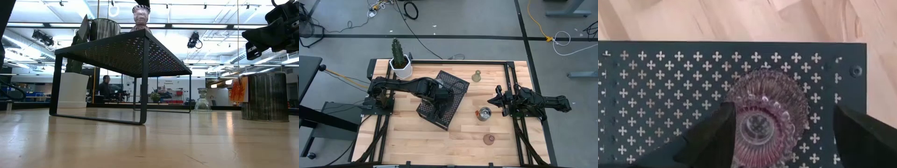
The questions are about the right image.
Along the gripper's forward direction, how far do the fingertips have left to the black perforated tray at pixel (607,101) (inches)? 3.7
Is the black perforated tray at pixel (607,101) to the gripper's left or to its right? left
